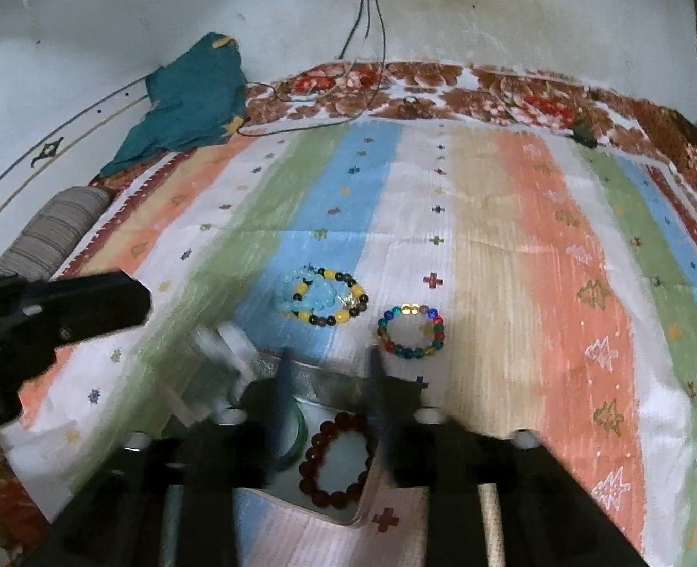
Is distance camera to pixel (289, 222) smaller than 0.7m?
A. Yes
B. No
A
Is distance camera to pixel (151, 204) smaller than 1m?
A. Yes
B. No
A
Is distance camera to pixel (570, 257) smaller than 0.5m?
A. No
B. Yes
B
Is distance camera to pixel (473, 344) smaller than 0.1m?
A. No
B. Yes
A
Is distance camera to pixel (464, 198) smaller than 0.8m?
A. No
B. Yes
B
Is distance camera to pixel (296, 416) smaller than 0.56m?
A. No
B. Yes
B
